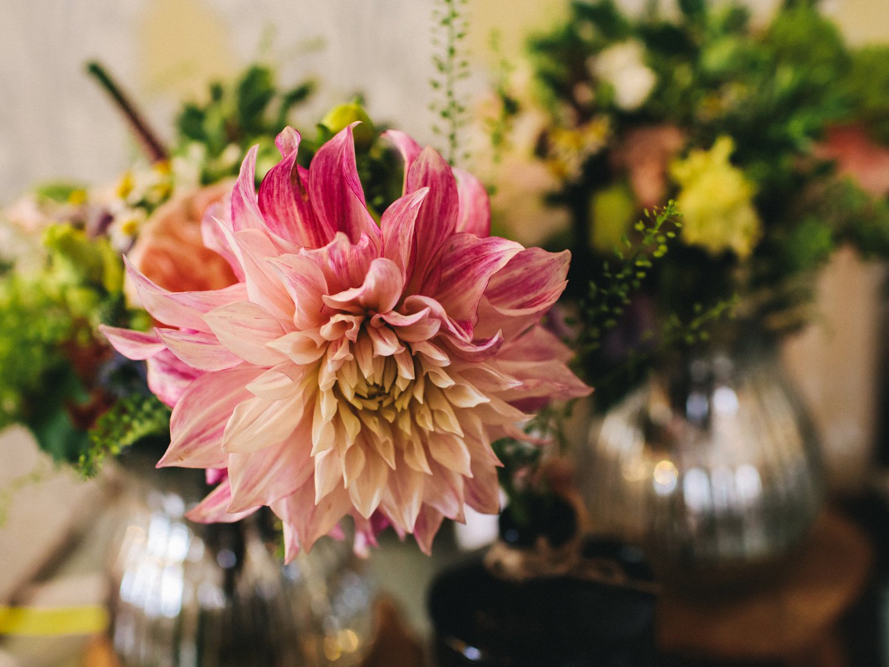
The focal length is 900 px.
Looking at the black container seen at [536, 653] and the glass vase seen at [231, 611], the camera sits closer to the black container.
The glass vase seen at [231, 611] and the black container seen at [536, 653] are 13 cm apart.
